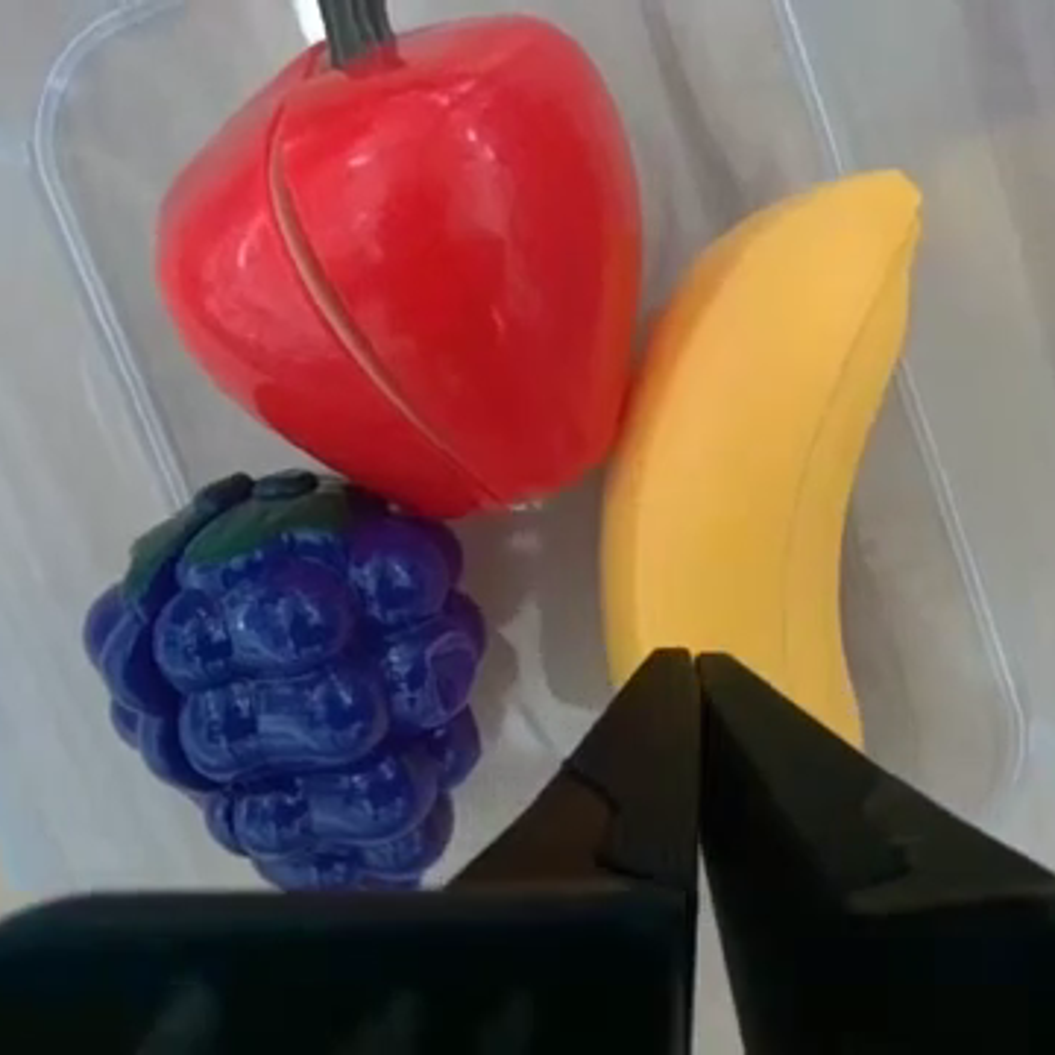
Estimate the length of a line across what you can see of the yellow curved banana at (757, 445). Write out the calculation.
Actual size ≈ 3.1 cm
Edges: (626, 430), (855, 457)
Apparent size = √((855 − 626)² + (457 − 430)²) = 231 px
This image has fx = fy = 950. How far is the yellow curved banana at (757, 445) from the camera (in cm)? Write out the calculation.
Depth = focal length × actual size ÷ apparent size = 950 × 3.1 ÷ 231 = 12.7 cm
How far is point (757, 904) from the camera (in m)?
0.077
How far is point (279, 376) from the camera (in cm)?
10.7
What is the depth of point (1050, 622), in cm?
15.8
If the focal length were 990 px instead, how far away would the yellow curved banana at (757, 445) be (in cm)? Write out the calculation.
Depth = focal length × actual size ÷ apparent size = 990 × 3.1 ÷ 231 = 13.3 cm
